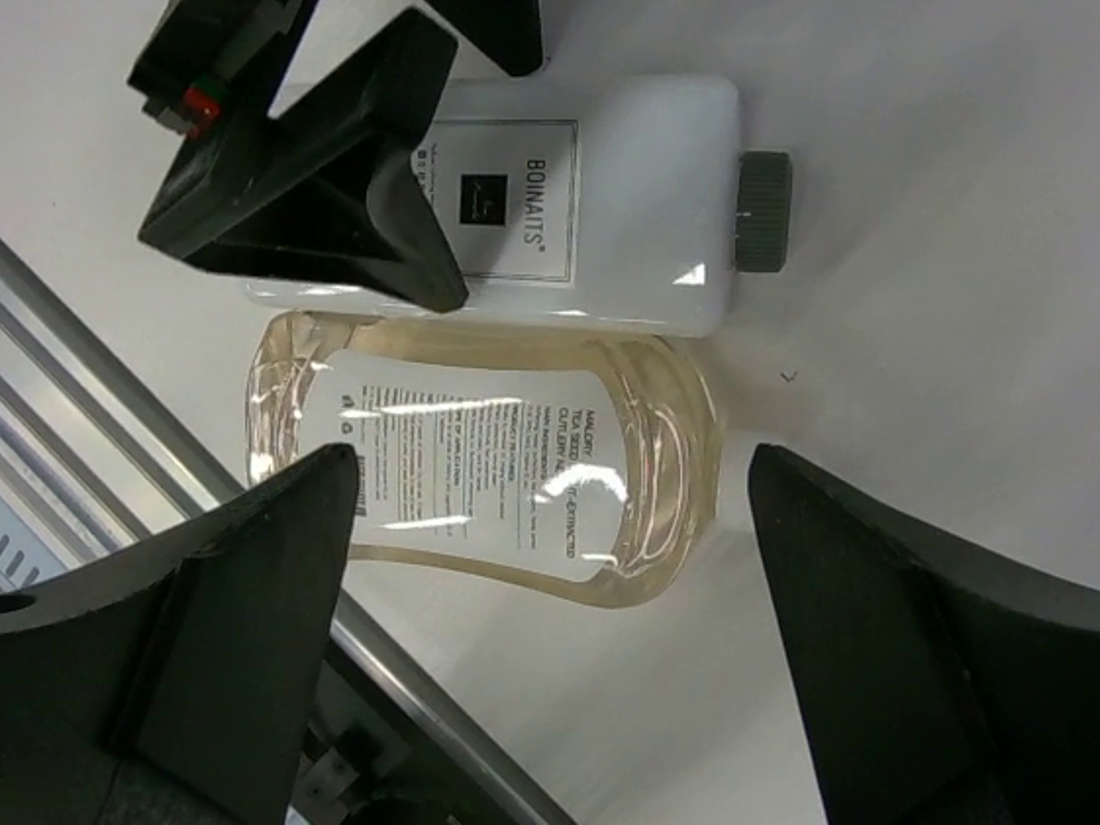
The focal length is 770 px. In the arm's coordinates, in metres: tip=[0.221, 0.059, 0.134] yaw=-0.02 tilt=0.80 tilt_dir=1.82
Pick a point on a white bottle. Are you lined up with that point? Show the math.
White bottle: pixel (597, 206)
Where the gripper would land if lowered straight down: (625, 399)
Gap right in the image: about -0.007 m
Gap up in the image: about 0.056 m
Image right, in the arm's axes = (cos(yaw), sin(yaw)) = (cos(-0.02), sin(-0.02)) = (1.000, -0.020)
Image up, in the arm's axes = (-sin(yaw), cos(yaw)) = (0.020, 1.000)
Move = gap right * image right + gap up * image up = -0.007 * (1.000, -0.020) + 0.056 * (0.020, 1.000) = (-0.006, 0.056) m
New position = tip + move = (0.221, 0.059) + (-0.006, 0.056) = (0.215, 0.115) m
Length of the move = sqrt((-0.006)^2 + 0.056^2) = 0.056 m
Lined up (within 0.02 m)? 0.056 >= 0.02, so no
